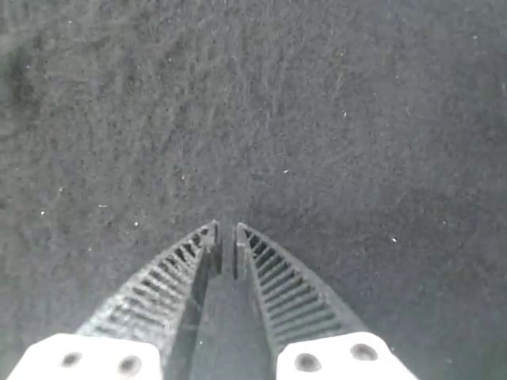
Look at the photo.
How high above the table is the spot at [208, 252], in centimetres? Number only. 1.9
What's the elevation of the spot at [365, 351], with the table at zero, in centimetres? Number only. 5.0
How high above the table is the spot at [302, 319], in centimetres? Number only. 4.3
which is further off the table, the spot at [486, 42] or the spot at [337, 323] spot at [337, 323]
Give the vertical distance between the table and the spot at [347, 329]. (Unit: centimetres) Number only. 4.6
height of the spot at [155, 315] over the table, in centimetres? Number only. 4.6
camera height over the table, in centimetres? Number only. 13.3
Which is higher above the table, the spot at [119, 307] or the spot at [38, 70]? spot at [119, 307]
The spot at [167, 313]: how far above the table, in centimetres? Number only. 4.6
